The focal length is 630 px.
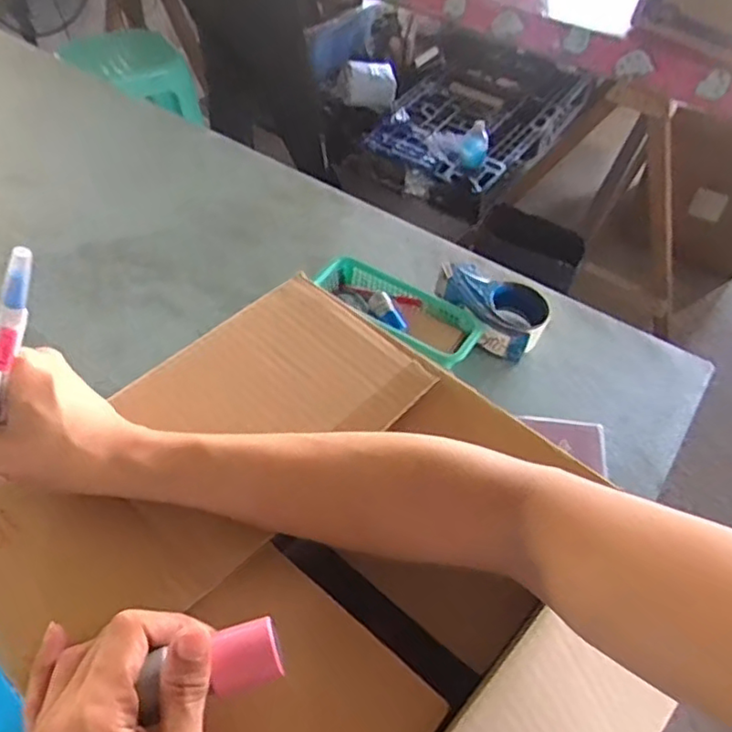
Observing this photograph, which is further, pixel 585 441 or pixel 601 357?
pixel 601 357

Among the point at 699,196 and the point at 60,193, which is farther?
the point at 699,196

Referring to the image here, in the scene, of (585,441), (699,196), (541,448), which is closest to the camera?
(541,448)

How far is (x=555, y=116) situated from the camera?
8.025 feet

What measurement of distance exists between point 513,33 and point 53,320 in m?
1.398

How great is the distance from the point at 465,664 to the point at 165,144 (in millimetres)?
1076

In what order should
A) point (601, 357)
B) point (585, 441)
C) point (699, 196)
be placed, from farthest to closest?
point (699, 196)
point (601, 357)
point (585, 441)

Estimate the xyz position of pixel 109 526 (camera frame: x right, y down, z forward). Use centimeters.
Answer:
(-14.6, 9.1, 35.4)

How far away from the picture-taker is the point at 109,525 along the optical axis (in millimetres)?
355

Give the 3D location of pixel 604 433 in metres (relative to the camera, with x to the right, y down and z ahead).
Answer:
(0.297, 0.084, 0.788)

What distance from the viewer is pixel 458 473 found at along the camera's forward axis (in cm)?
32.3

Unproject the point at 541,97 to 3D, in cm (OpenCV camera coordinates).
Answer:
(65.1, -99.2, 241.9)

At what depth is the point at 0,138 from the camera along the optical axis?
117.9 centimetres

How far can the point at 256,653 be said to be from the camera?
0.268 metres

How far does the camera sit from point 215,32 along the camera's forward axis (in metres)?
2.125

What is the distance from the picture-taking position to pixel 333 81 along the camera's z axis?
8.601 ft

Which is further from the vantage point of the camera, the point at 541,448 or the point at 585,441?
the point at 585,441

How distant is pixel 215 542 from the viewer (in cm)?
35.4

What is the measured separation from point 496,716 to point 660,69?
5.549ft

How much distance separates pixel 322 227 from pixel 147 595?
79.5cm

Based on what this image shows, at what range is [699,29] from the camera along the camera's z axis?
143.6 cm

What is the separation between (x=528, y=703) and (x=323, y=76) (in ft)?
8.762

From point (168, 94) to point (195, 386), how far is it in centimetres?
195.4
